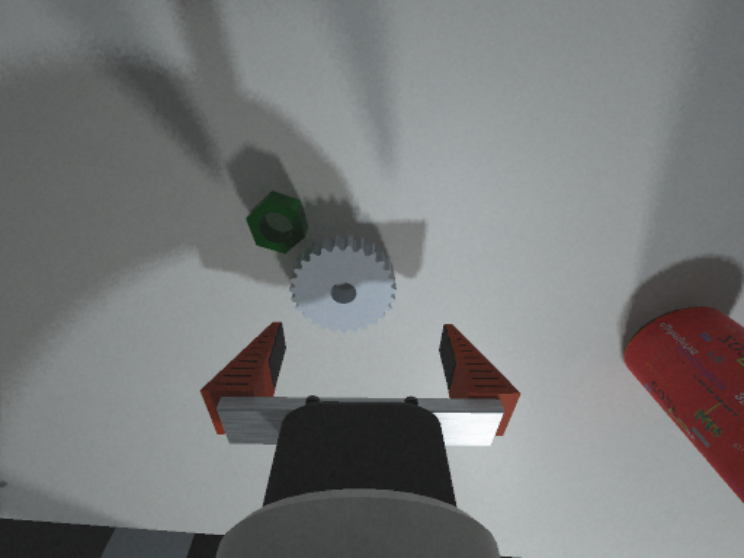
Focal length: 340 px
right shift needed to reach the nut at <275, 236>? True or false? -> False.
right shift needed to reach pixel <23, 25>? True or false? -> False.
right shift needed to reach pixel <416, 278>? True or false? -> True.
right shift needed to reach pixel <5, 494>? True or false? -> False.
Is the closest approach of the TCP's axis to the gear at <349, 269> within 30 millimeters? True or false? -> True.
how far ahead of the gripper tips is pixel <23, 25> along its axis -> The forward distance from the fingertips along the gripper's pointing direction to pixel <23, 25> is 1.8 inches.
